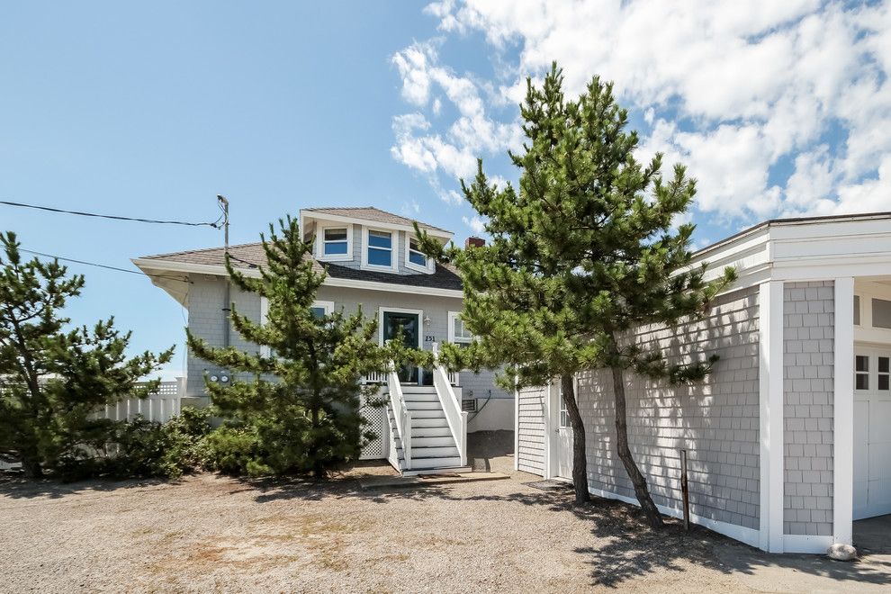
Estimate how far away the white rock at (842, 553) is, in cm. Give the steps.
Opposite edges: (827, 552), (858, 555)
Physical span: about 31.9 cm
Apparent span = sqrt((858 - 827)^2 + (555 - 552)^2) = 31 px
Focal length: about 480 px
Distance from the camera = focal length * physical span / apparent span = 480 * 31.9 / 31 = 493.9 cm
